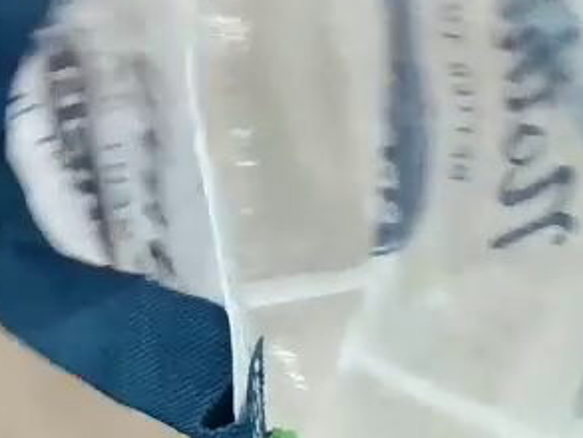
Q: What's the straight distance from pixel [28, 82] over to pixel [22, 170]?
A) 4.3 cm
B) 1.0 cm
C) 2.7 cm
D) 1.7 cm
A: A) 4.3 cm
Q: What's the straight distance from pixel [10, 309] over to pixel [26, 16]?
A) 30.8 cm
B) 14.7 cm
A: B) 14.7 cm
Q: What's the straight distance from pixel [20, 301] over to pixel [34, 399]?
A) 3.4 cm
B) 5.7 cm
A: B) 5.7 cm
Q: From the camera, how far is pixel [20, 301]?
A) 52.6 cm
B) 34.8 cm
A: B) 34.8 cm
